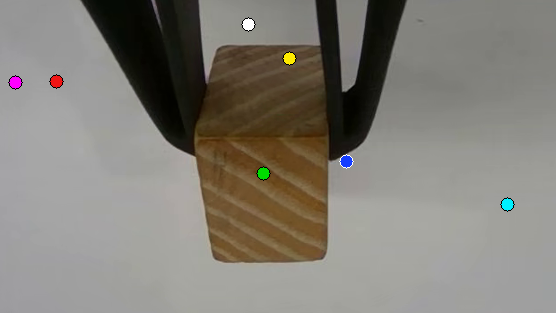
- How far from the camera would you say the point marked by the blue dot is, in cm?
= 20.2
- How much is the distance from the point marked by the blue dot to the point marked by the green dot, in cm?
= 8.7
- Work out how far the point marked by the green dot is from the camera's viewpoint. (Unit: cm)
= 12.0
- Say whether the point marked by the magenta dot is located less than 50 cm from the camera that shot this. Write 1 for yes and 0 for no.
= 1
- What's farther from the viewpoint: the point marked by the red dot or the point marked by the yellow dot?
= point marked by the red dot
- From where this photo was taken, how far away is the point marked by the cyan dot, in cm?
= 19.8
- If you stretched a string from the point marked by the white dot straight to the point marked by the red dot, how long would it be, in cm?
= 7.3
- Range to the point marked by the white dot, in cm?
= 20.3
